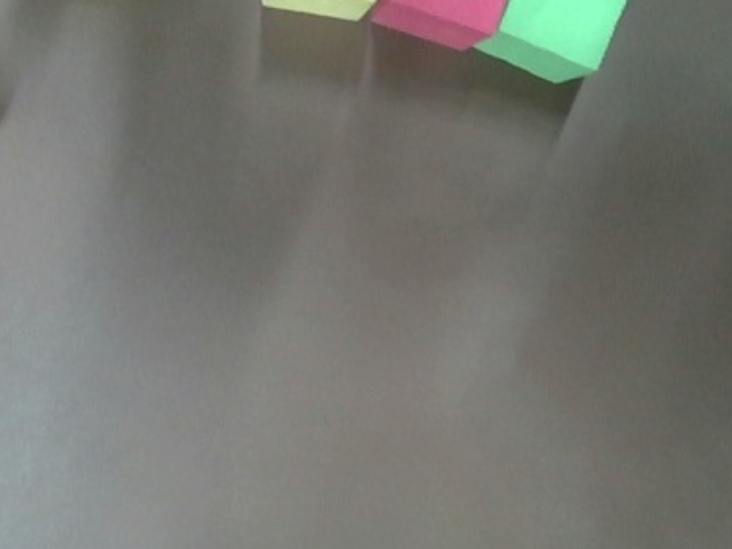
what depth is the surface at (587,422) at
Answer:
536 mm
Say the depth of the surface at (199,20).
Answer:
450 mm
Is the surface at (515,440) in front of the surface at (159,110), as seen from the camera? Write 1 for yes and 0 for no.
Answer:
0
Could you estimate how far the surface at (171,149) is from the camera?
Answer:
459 mm
